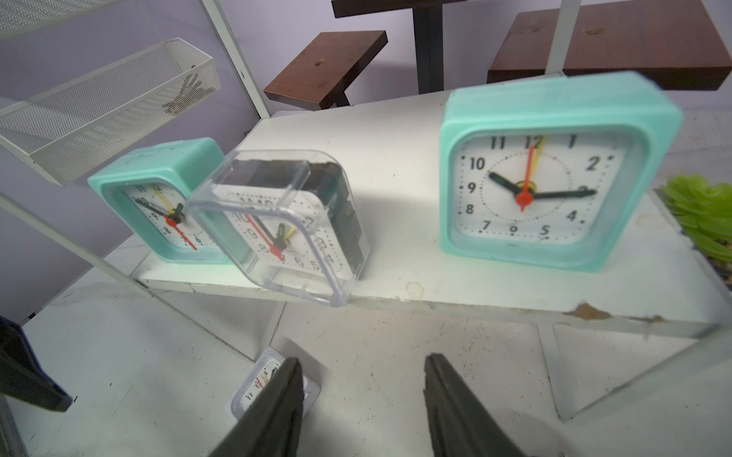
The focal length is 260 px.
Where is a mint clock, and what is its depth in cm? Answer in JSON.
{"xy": [553, 148], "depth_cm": 8.5}
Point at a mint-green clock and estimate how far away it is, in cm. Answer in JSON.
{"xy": [146, 184], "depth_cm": 12.4}
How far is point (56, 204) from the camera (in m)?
0.477
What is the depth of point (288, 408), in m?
0.080
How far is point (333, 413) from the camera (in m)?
0.235
